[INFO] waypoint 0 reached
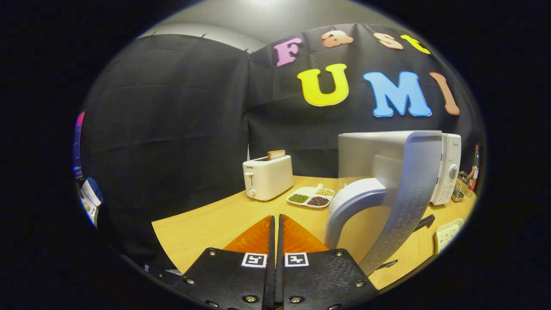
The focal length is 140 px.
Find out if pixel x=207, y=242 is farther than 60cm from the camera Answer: nope
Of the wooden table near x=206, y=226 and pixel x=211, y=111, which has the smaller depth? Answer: the wooden table near x=206, y=226
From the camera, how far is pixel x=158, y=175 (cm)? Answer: 53.8cm
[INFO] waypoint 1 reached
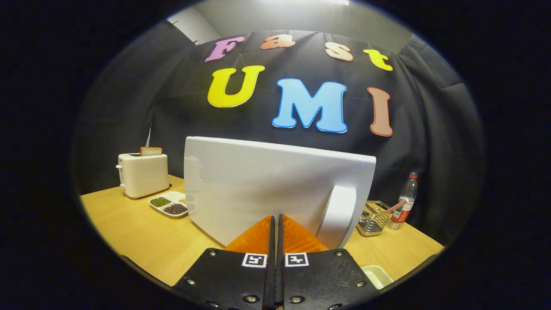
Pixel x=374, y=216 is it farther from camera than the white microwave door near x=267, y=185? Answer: yep
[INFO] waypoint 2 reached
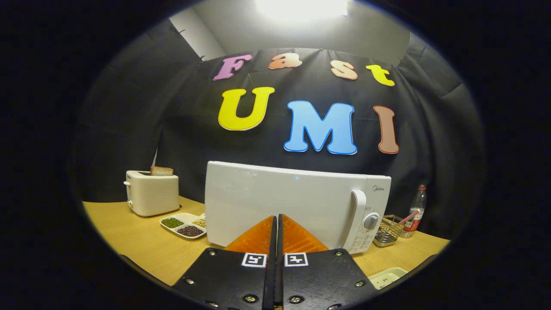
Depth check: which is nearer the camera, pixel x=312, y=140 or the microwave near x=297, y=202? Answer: the microwave near x=297, y=202
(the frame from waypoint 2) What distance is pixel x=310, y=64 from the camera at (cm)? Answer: 69.4cm
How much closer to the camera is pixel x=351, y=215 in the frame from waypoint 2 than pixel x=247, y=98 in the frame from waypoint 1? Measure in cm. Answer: 38.3cm
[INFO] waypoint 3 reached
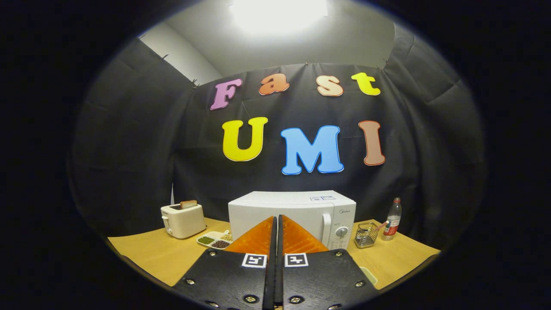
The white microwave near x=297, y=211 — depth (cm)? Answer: 37.4cm
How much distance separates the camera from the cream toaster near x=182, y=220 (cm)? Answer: 45.1cm
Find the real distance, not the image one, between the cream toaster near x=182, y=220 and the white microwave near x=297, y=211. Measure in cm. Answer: 49.2cm
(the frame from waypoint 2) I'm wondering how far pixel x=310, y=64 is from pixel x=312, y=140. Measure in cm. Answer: 62.3cm
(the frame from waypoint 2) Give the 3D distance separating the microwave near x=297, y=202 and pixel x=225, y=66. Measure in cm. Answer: 115.1cm
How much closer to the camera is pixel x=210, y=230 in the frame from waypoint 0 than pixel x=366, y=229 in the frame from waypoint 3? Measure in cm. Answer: 8.7cm
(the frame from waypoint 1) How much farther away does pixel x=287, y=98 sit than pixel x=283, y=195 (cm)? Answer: 43.7cm
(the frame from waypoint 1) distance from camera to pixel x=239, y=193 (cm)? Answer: 17.3cm
